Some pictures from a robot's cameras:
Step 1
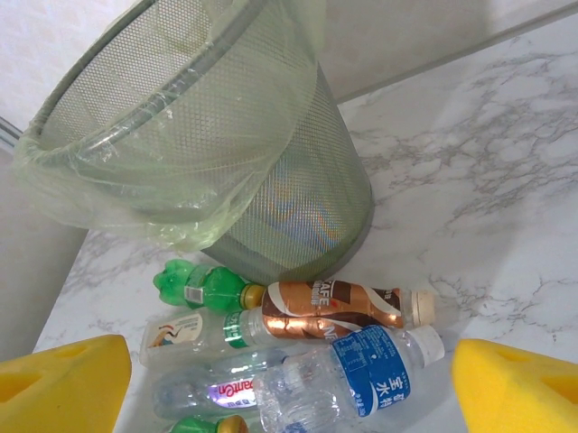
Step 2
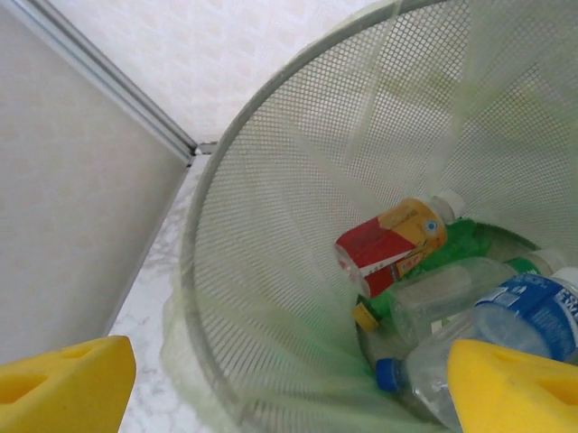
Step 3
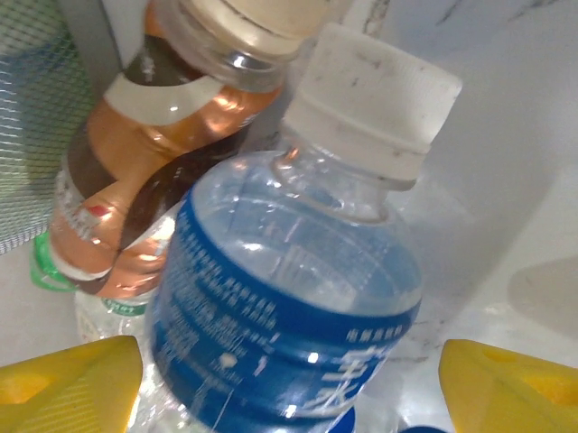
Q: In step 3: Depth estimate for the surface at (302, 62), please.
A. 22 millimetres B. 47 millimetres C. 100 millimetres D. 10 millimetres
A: C
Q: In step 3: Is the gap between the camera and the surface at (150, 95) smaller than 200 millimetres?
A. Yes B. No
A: A
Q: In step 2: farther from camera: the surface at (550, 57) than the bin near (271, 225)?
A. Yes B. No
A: B
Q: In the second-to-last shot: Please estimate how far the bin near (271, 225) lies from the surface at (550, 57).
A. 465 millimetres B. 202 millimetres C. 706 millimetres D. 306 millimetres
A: B
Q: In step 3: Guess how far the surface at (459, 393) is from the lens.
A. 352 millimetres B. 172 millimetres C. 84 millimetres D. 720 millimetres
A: C
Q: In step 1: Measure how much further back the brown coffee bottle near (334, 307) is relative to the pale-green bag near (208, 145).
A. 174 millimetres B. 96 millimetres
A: B
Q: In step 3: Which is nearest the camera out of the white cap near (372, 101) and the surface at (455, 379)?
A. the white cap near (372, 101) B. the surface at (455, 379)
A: A
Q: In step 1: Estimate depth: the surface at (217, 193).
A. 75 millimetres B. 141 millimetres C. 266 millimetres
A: C
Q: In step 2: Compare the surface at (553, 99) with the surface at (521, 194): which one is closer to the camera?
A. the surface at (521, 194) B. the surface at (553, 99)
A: B
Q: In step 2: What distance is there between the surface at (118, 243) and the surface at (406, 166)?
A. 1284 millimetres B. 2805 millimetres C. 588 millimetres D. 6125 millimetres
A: C
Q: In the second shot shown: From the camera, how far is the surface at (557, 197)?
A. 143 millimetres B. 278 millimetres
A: B
